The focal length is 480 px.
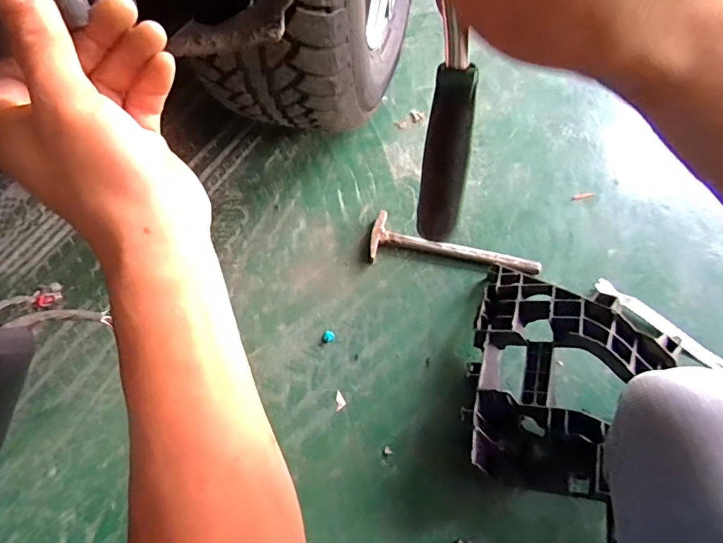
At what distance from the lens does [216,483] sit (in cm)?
23.6

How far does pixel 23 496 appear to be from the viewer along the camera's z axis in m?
0.73

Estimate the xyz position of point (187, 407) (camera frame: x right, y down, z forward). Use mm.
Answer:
(-84, 65, 228)

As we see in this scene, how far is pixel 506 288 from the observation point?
2.550 feet

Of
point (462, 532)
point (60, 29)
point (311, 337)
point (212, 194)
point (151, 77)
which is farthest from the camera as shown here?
point (212, 194)

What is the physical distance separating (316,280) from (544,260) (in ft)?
1.37

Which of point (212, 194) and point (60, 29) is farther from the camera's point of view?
point (212, 194)

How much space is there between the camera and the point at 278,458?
0.28 metres

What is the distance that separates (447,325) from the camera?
0.83 m

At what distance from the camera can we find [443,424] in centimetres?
76.1

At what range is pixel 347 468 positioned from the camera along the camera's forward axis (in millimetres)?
742

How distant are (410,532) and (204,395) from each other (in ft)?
1.90

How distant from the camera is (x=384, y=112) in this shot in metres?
1.06

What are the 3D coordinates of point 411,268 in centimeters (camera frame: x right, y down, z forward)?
(8.9, -0.5, 87.8)

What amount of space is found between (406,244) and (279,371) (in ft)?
1.05

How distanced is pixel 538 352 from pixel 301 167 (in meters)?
0.58

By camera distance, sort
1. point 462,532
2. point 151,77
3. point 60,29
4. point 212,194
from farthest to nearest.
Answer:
1. point 212,194
2. point 462,532
3. point 151,77
4. point 60,29

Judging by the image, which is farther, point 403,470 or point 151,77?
point 403,470

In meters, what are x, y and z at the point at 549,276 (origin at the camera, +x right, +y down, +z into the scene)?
(0.341, 0.010, 0.892)

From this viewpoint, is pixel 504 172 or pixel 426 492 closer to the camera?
pixel 426 492

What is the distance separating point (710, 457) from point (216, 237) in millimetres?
792

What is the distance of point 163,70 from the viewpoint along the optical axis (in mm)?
241

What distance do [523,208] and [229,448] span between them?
82.2cm
